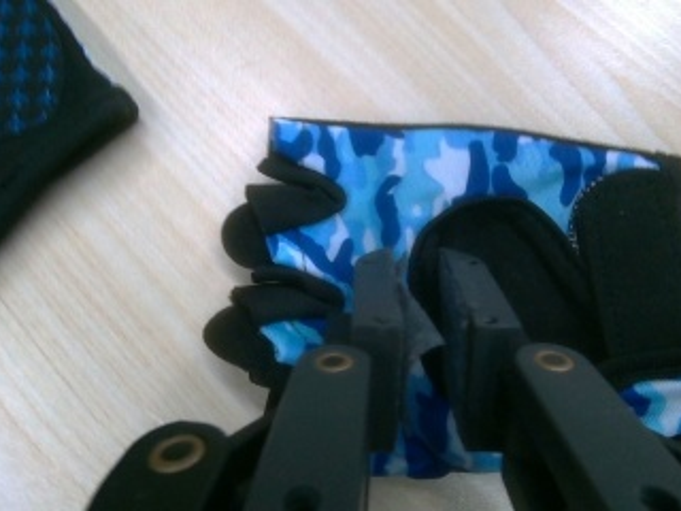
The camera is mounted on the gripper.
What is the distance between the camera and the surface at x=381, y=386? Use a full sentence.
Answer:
The surface at x=381, y=386 appears at a camera distance of 7.0 cm.
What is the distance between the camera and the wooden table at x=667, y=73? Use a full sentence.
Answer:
The wooden table at x=667, y=73 appears at a camera distance of 13.9 cm.
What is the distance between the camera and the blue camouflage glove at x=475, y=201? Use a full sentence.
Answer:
The blue camouflage glove at x=475, y=201 appears at a camera distance of 9.2 cm.
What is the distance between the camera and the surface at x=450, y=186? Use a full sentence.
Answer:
The surface at x=450, y=186 appears at a camera distance of 9.6 cm.
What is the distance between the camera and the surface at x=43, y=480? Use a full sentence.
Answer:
The surface at x=43, y=480 appears at a camera distance of 10.5 cm.
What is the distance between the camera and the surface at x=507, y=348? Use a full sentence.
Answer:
The surface at x=507, y=348 appears at a camera distance of 7.1 cm.
